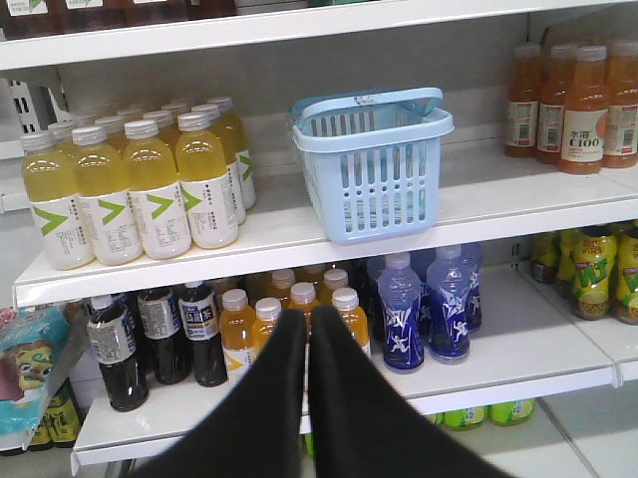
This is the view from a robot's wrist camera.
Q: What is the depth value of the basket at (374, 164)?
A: 0.61 m.
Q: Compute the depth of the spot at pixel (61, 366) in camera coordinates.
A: 0.88 m.
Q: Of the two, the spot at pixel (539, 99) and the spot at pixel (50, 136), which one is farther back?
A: The spot at pixel (539, 99).
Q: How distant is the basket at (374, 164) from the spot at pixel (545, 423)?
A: 0.77 m.
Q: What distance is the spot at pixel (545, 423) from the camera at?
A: 1.03 m.
